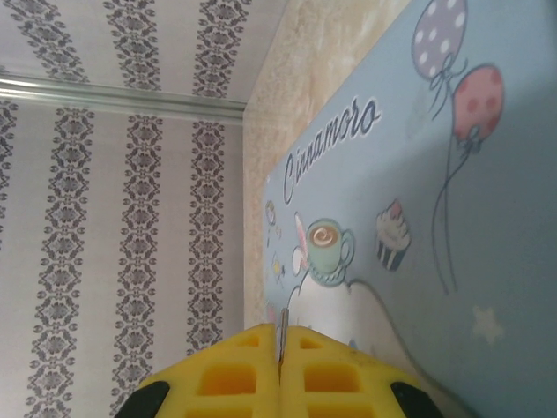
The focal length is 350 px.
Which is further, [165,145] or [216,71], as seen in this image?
[165,145]

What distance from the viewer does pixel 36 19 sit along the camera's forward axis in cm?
52.3

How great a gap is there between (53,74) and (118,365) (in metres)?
0.563

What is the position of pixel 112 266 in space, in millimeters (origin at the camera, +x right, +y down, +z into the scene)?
(-323, 112, 670)

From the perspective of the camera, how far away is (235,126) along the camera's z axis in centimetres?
79.5

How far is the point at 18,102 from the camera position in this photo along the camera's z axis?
0.676m

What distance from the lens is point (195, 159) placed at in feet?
2.481

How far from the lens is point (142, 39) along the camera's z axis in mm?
571

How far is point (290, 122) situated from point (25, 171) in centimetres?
55.3

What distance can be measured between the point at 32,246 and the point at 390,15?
0.702m

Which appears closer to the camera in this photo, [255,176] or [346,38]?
[346,38]

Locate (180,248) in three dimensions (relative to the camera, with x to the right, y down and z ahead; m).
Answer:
(-0.202, 0.081, 0.712)

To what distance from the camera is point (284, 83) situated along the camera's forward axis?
447 mm

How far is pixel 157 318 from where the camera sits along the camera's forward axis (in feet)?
2.214

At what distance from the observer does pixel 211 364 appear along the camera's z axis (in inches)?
2.80

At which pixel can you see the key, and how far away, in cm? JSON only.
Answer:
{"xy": [283, 331], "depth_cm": 8.7}

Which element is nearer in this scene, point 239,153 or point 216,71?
point 216,71

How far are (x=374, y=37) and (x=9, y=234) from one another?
0.704m
